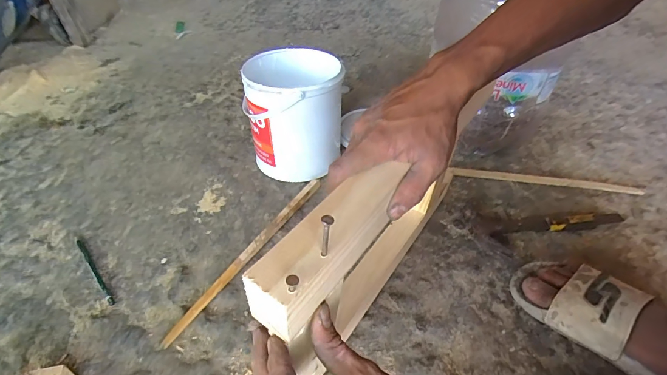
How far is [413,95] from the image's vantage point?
30.0 centimetres

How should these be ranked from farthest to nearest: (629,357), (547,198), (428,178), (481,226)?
(547,198), (481,226), (629,357), (428,178)

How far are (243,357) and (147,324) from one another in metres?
0.146

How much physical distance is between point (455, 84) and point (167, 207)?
53.7 cm

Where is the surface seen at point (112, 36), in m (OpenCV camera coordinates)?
(-0.747, -0.512, 1.189)

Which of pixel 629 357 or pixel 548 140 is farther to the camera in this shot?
pixel 548 140

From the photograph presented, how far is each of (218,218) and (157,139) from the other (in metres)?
0.297

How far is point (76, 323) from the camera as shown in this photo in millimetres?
470

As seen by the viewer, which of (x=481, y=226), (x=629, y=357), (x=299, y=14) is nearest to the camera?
(x=629, y=357)

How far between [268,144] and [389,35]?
86.5 centimetres

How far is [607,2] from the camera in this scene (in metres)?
0.304

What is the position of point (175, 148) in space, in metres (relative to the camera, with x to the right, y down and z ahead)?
(-0.336, -0.084, 0.751)

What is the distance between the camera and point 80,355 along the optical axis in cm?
44.2

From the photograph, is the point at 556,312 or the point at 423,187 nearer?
the point at 423,187

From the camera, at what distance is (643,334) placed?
1.305ft

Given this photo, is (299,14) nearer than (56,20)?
No

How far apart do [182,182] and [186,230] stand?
0.433 feet

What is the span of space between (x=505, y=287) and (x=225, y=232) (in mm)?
441

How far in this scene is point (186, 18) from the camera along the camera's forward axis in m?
1.307

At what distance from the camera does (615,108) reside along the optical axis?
90.8 cm

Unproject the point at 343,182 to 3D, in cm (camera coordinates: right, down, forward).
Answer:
(0.8, -0.4, 28.3)

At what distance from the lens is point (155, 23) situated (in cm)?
123.0

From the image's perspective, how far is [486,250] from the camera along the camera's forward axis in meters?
0.558
